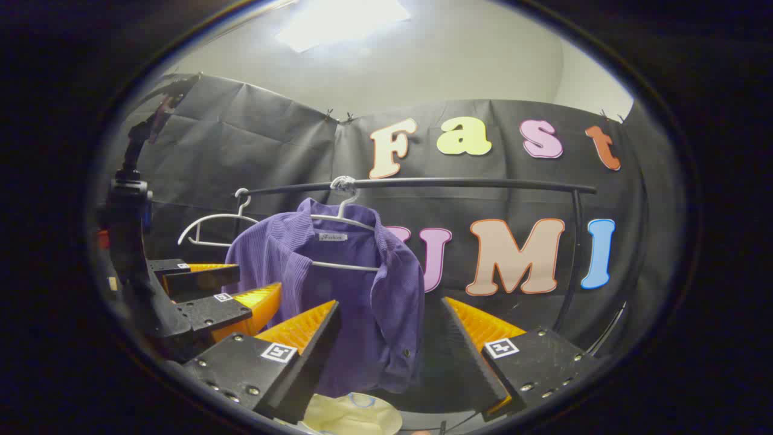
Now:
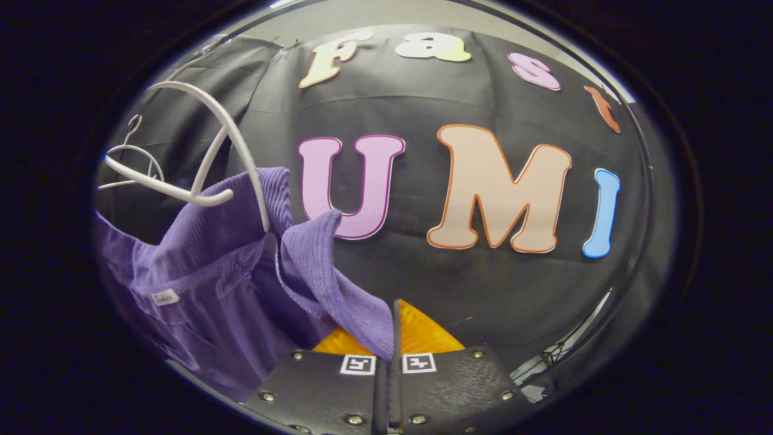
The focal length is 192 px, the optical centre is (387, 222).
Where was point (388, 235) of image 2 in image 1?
[441, 290]
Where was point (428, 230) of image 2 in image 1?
[466, 286]
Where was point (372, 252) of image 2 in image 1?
[433, 299]
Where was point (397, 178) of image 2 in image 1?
[447, 255]
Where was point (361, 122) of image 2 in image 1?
[421, 216]
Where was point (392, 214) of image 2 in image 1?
[444, 277]
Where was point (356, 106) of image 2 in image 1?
[417, 203]
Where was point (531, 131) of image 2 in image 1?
[534, 208]
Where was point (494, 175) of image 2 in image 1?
[506, 250]
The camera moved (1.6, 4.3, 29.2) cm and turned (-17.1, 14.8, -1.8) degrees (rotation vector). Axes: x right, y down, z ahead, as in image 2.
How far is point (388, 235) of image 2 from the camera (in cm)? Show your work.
Match in image 1: (441, 290)
Lens distortion: too large to triangulate
Depth ≈ 43.9 cm
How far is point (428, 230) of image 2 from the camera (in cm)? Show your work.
Match in image 1: (466, 286)
Lens distortion: too large to triangulate
Depth ≈ 41.4 cm
